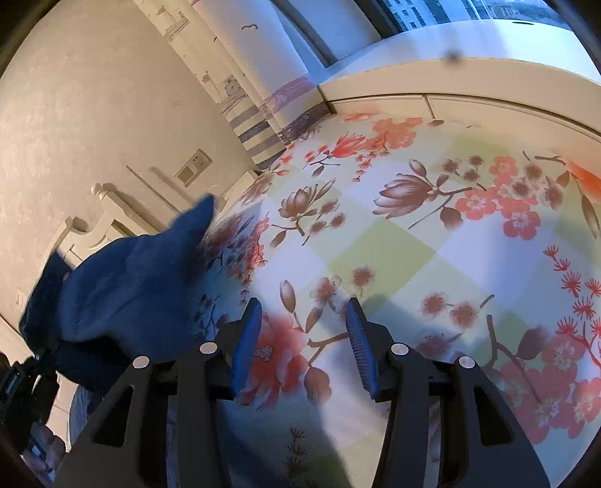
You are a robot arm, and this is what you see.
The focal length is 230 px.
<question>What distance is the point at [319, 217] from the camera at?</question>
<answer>The point at [319, 217] sits about 0.206 m away.</answer>
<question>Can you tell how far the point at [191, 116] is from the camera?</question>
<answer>I'd estimate 0.791 m.</answer>
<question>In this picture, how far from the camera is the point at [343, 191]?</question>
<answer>I'd say 0.207 m.</answer>
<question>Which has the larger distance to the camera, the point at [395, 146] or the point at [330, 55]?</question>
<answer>The point at [330, 55], it's more distant.</answer>
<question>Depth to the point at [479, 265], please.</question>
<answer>Its depth is about 0.096 m.</answer>
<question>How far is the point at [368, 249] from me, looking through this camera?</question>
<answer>It's 0.151 m away.</answer>
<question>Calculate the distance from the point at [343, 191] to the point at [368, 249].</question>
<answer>About 0.077 m apart.</answer>
